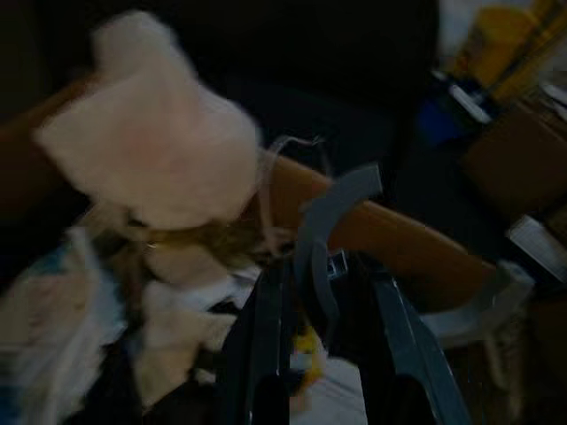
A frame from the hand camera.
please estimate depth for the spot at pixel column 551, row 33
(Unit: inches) around 40.8in
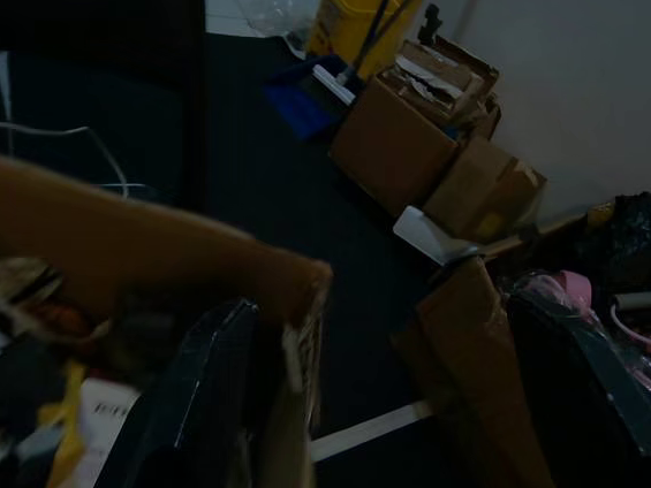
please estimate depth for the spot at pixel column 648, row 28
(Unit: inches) around 34.5in
